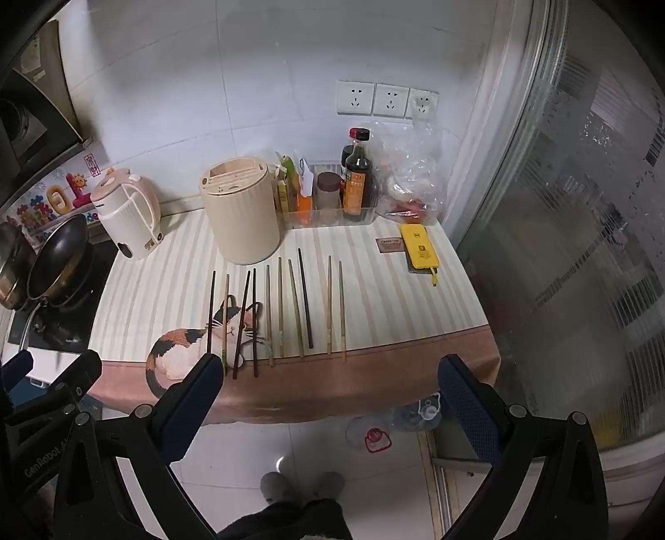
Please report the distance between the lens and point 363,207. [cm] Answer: About 55.8 cm.
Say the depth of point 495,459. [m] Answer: About 0.051 m.
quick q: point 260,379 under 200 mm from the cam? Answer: No.
